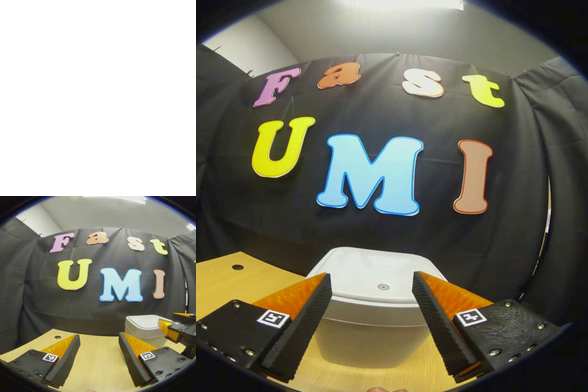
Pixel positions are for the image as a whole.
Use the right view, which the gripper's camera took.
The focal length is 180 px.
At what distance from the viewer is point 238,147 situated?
1.781ft

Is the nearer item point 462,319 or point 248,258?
point 462,319

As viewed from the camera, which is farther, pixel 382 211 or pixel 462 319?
pixel 382 211

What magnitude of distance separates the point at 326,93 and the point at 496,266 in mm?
1100

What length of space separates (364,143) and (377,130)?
7.7 centimetres

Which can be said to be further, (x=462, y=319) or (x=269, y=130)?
(x=269, y=130)

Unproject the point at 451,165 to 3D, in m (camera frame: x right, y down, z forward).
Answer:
(0.208, -0.117, 0.561)

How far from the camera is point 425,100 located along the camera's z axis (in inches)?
22.76

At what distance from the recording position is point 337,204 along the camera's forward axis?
1.799 feet

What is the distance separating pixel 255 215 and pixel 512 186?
1.075 m

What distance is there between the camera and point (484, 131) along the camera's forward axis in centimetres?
57.0

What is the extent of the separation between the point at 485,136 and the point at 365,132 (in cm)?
46.3

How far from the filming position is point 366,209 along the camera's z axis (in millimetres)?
551

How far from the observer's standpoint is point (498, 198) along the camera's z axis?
586 millimetres

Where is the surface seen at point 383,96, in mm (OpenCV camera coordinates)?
(-20, -448, 581)

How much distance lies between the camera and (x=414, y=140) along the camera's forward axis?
554mm

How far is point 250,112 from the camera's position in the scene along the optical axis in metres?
0.557

